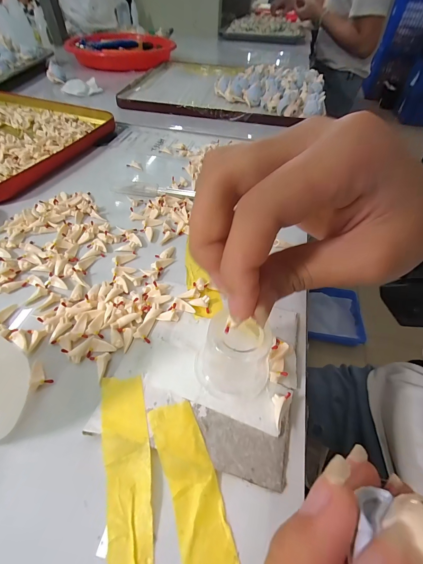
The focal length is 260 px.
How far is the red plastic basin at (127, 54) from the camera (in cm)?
55.8
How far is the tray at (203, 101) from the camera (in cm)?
43.6
